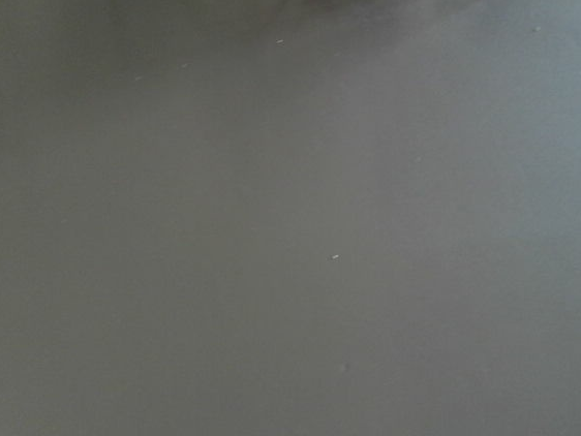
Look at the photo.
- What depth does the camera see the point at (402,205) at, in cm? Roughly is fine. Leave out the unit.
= 33
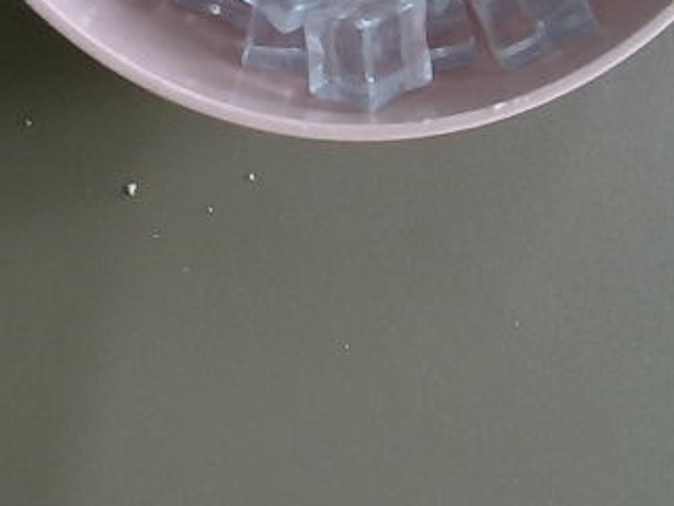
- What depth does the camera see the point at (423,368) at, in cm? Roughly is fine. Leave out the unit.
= 32
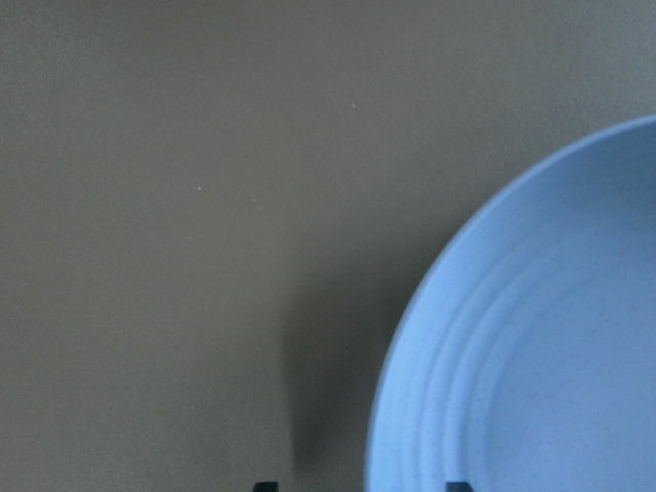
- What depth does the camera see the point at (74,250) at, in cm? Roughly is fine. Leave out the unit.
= 17
